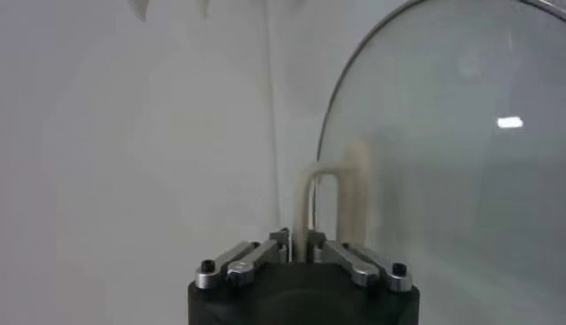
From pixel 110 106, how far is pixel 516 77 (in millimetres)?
547

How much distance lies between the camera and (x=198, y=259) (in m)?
0.55

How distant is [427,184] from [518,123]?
0.230 feet

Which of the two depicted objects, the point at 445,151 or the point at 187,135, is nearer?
the point at 445,151

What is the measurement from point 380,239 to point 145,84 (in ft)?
1.50

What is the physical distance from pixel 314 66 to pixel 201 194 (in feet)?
1.06

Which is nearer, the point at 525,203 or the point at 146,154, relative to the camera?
the point at 525,203

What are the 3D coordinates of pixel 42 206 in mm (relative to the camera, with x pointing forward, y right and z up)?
(484, -408, -72)

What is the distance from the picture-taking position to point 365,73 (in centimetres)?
25.4

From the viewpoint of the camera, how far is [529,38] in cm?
12.9

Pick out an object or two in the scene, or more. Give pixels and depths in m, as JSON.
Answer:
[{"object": "cover", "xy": [441, 158], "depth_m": 0.183}]

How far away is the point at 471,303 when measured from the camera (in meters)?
0.17

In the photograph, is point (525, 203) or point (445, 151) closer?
point (525, 203)

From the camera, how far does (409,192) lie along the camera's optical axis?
0.707ft

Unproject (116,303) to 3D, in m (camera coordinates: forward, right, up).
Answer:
(0.525, -0.306, -0.255)

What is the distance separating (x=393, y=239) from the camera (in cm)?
24.7

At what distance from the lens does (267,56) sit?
551 millimetres

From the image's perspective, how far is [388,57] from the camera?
22.2cm
